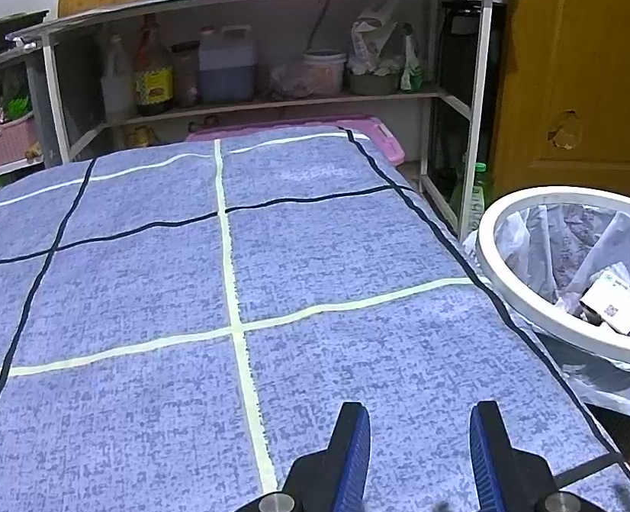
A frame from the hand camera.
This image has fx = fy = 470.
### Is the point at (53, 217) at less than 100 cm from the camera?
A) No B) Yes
B) Yes

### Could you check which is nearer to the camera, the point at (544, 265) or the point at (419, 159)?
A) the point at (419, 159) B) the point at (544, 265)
B) the point at (544, 265)

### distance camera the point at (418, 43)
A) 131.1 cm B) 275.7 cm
A) 131.1 cm

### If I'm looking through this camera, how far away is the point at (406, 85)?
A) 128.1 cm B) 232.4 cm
A) 128.1 cm

